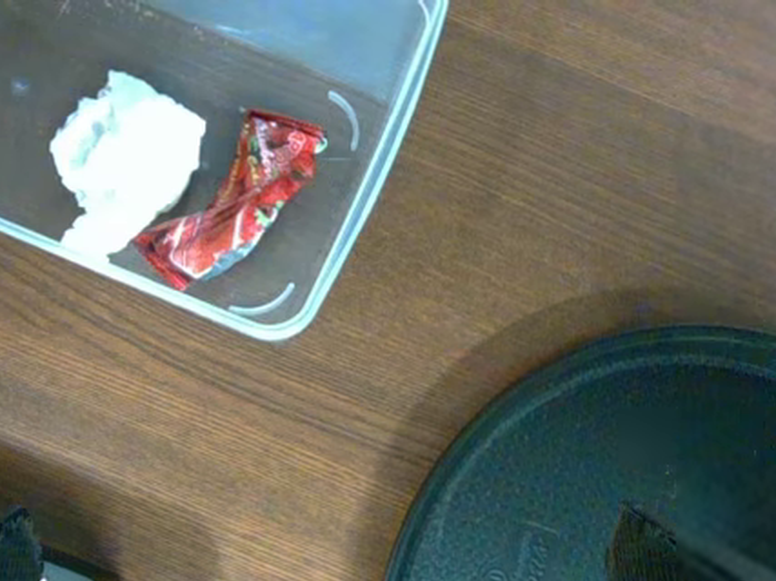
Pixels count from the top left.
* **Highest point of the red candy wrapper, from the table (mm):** 40
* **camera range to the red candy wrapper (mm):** 308
